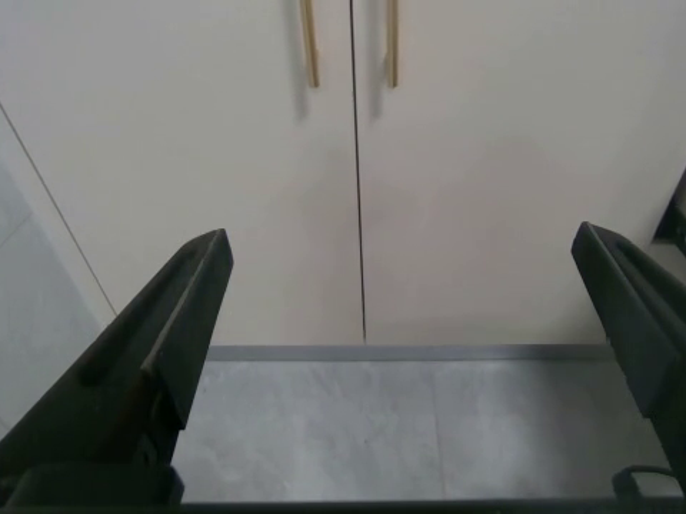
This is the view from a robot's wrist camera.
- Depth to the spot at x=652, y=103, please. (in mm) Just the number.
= 491
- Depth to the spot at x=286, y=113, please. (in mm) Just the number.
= 527
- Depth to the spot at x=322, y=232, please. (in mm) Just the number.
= 633
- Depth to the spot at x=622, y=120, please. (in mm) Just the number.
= 506
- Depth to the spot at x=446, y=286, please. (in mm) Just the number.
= 686
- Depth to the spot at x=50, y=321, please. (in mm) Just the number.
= 661
